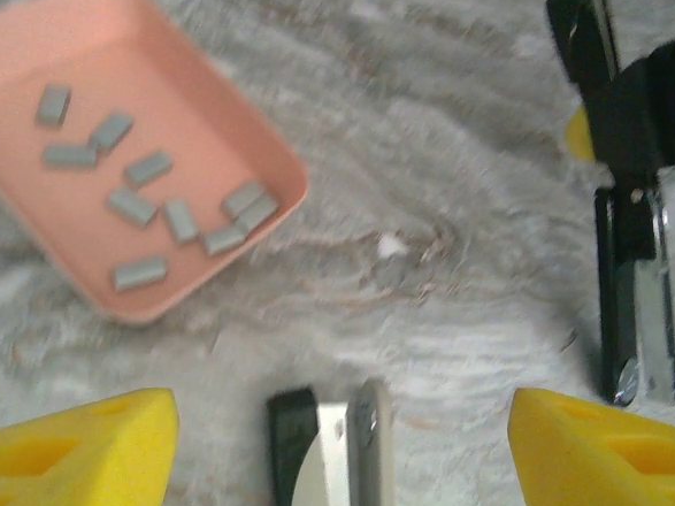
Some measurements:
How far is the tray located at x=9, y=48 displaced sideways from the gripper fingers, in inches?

left by 7.4in

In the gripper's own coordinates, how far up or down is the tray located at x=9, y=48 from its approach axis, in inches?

up by 2.5in

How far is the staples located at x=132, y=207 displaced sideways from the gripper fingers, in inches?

left by 4.7in

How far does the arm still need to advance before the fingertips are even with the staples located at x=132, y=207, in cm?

about 17.0cm

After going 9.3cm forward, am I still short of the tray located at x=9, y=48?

yes

